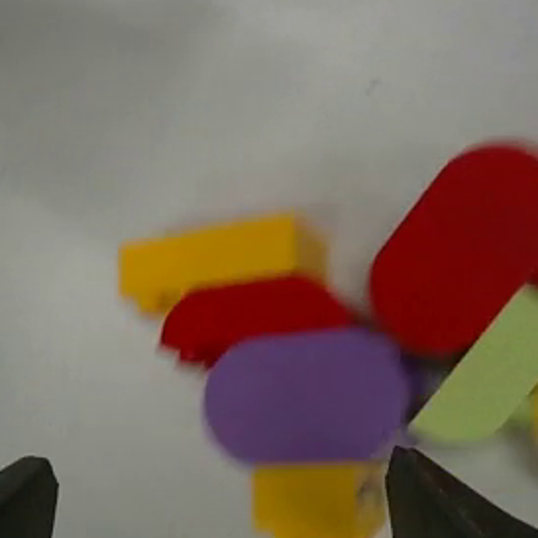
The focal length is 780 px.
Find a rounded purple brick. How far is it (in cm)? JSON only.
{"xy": [319, 393], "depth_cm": 22.2}
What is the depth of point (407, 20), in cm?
26.1
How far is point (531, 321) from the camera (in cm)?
20.0
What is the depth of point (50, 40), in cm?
33.1
